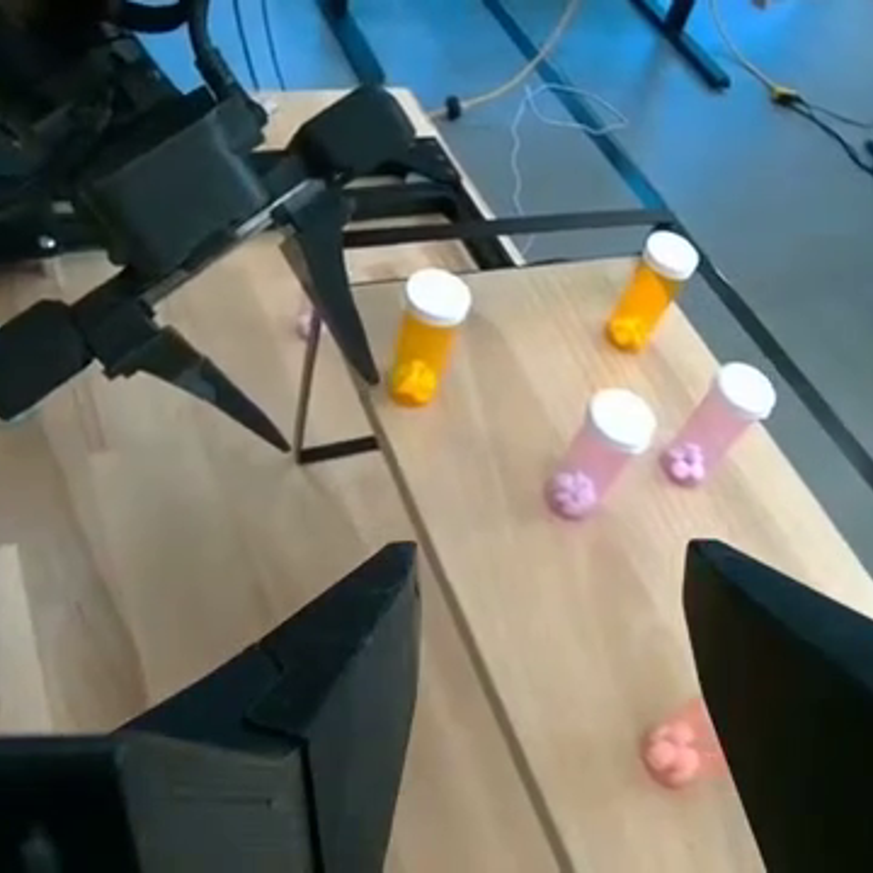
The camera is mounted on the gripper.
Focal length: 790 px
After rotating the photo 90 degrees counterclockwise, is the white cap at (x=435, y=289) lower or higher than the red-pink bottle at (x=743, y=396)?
lower
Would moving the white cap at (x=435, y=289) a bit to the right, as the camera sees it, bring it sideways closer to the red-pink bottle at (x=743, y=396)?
yes
